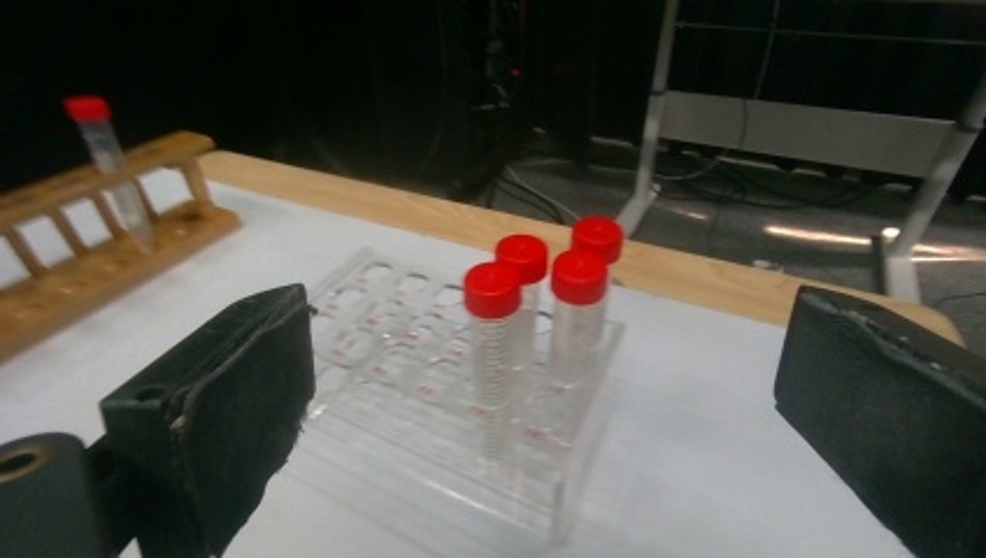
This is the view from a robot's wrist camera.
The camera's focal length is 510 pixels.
The wooden rack seen at <66, 287> is the target. Which way does the red cap seen at <491, 284> have to move in the image to reach it, right or left?
Left
Is the red cap seen at <491, 284> too wide to grasp if the fingers open to 8.9 mm? (Y/N)
Y
With respect to the camera, is the wooden rack seen at <66, 287> moved farther or closer when it's brought to the red cap seen at <491, 284>?
Closer
